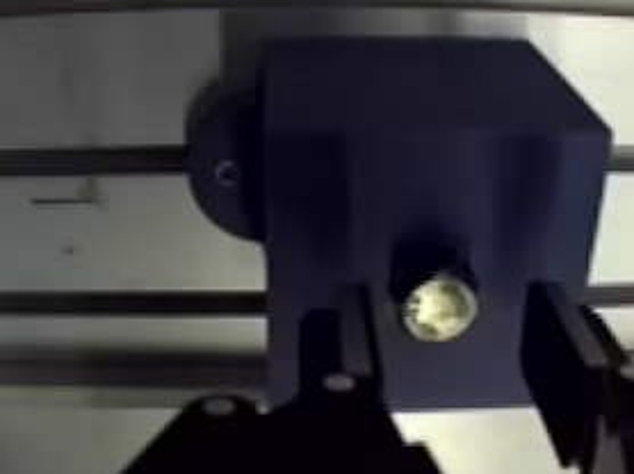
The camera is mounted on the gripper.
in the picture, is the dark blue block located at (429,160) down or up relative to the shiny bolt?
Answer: up
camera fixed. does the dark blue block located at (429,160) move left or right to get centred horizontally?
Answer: left
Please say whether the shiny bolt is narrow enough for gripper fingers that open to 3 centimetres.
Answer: yes
